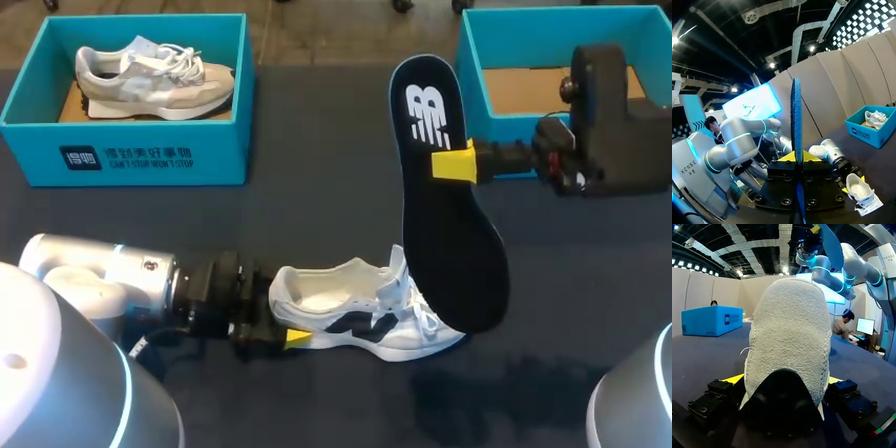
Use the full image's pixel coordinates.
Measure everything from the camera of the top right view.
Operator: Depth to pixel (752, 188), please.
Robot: 107 centimetres
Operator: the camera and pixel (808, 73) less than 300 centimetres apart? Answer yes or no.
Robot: yes
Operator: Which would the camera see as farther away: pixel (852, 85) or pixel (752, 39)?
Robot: pixel (752, 39)
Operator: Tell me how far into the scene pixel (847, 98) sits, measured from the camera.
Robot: 173 centimetres
